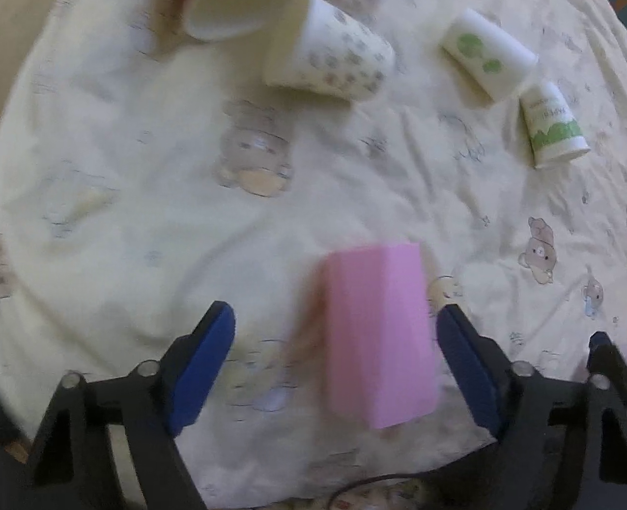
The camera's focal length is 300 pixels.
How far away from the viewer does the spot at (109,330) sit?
0.13 meters from the camera.
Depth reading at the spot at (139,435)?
The depth is 0.05 meters.
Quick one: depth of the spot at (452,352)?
It's roughly 0.10 meters from the lens.
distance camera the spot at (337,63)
It's about 0.15 meters away.
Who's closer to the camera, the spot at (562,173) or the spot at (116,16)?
Looks like the spot at (116,16).
